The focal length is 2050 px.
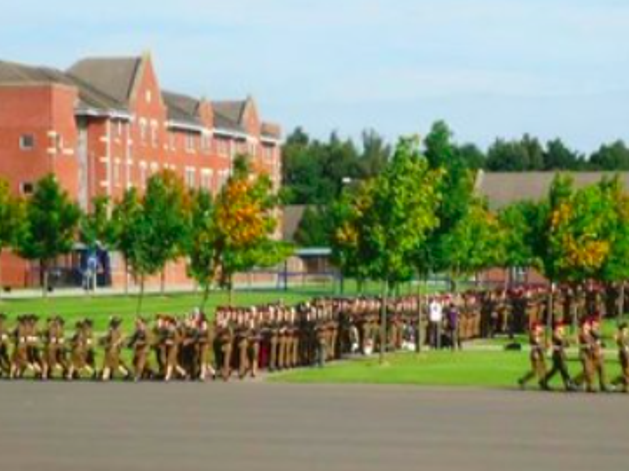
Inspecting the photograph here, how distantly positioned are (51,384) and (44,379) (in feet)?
6.55

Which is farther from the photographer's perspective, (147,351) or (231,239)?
(231,239)

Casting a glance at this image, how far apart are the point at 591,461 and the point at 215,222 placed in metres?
51.1

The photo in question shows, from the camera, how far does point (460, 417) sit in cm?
3743

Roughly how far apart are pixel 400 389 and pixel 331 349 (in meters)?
12.3

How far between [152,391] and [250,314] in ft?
25.5

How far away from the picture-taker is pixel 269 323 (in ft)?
173

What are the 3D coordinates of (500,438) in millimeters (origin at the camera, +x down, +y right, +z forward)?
(3263, 2985, 32795)

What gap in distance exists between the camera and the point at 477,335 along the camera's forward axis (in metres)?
72.0

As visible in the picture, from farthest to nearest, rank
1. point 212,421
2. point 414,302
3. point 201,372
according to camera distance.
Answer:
1. point 414,302
2. point 201,372
3. point 212,421

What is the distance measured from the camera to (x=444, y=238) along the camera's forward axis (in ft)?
216

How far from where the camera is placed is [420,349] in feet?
201

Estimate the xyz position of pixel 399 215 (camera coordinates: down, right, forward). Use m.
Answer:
(-0.55, 2.31, 56.07)

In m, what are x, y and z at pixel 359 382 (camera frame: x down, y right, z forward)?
(3.47, 1.05, 48.25)

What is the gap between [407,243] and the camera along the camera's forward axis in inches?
2204

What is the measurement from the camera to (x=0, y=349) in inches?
1957

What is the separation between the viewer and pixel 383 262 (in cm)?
5623

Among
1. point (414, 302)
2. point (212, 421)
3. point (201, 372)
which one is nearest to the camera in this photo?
point (212, 421)

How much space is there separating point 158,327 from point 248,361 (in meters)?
3.29

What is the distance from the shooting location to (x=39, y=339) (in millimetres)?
49788

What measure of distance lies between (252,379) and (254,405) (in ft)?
30.8

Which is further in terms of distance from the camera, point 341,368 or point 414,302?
point 414,302
